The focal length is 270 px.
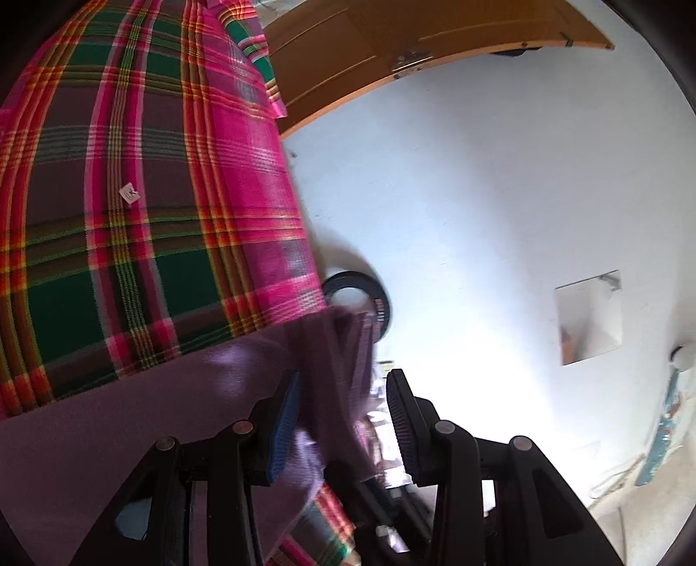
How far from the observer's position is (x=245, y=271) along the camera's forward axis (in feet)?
0.583

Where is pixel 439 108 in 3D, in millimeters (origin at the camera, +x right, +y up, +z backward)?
(425, 889, -904)

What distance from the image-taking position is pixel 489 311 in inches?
43.50

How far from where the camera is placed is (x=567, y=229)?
0.827 metres

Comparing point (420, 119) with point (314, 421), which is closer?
point (314, 421)

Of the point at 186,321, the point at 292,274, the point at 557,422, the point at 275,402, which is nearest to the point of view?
the point at 275,402

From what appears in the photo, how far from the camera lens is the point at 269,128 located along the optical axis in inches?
8.93

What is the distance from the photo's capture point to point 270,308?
192 millimetres

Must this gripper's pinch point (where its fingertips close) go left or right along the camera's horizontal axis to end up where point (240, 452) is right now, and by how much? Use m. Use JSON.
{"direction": "left", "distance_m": 0.031}

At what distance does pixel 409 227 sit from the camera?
3.794 feet

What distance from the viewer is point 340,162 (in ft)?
3.944

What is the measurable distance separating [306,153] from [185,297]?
1.402 meters

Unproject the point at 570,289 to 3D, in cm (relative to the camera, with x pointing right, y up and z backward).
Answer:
(101.8, 7.6, -88.7)

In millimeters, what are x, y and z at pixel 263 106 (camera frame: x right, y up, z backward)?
(-90, 222, -226)

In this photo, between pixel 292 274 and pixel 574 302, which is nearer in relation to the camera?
pixel 292 274

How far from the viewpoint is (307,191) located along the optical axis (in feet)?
4.373

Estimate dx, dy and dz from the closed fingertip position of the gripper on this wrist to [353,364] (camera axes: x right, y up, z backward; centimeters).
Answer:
(0.5, 0.2, -1.9)

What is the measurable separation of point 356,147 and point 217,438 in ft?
4.417

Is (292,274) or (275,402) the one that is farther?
(292,274)

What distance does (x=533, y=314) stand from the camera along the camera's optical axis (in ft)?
3.295

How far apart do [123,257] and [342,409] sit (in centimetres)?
14.3

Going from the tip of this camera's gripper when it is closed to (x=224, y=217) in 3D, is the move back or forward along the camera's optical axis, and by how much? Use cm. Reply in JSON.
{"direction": "forward", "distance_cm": 3.7}

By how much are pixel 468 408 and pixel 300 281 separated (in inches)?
55.26

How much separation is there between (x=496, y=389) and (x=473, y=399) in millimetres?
143

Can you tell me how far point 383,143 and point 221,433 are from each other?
4.276 ft

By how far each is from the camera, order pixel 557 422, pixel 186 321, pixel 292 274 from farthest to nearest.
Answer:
1. pixel 557 422
2. pixel 292 274
3. pixel 186 321

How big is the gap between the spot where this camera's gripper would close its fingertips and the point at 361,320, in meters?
0.040
